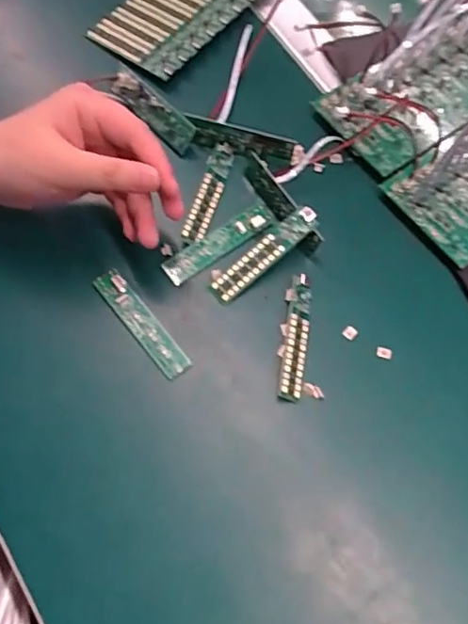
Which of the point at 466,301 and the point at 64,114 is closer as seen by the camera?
the point at 64,114

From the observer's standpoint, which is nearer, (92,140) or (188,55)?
(92,140)

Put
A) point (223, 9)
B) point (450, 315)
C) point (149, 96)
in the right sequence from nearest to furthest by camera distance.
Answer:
point (450, 315), point (149, 96), point (223, 9)

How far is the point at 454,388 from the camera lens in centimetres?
36.0

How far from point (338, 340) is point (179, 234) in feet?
0.427

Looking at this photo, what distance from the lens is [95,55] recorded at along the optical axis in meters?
0.477

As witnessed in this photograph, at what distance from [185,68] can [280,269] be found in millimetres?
194

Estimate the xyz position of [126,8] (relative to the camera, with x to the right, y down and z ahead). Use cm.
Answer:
(-8.7, -24.9, 48.1)

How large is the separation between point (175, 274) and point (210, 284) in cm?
2.5

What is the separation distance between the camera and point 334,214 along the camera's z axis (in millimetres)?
413

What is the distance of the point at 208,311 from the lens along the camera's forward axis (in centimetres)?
38.2

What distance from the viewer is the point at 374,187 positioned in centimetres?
41.9

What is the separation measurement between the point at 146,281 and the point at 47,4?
0.313 m

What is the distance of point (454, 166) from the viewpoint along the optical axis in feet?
1.352

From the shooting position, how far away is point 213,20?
0.480 meters

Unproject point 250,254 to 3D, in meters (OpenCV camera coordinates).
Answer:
(0.012, -0.038, 0.385)

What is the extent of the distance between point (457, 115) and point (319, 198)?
0.148 meters

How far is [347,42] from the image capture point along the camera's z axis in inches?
19.51

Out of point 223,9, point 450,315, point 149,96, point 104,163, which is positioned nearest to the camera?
point 104,163

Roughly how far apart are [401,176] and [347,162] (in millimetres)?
45

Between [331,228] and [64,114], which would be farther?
[331,228]

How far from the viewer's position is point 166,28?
0.470m

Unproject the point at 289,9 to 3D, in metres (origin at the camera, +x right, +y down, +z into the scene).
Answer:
(0.045, -0.244, 0.468)
